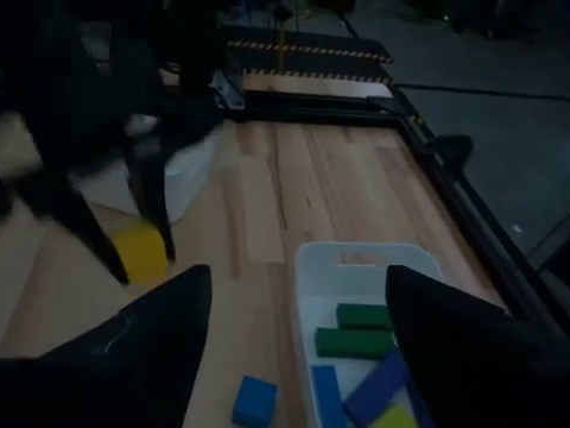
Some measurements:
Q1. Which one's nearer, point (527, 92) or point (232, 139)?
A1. point (232, 139)

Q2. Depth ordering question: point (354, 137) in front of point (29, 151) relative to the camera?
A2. nope

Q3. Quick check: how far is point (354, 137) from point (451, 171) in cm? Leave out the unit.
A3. 16.8

